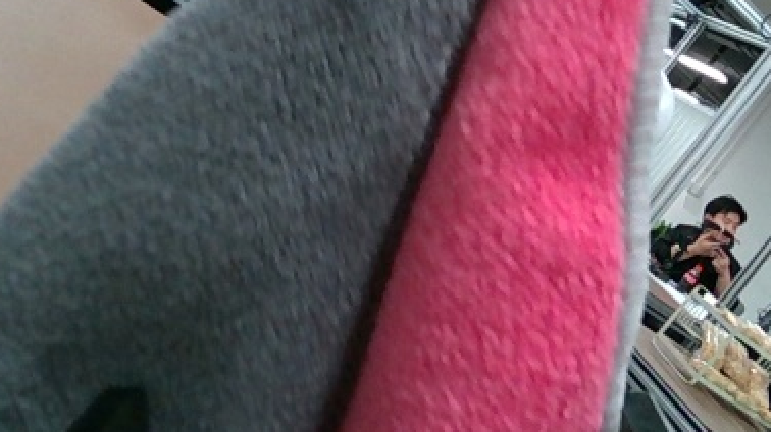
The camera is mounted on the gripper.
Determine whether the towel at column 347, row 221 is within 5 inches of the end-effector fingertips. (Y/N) Y.
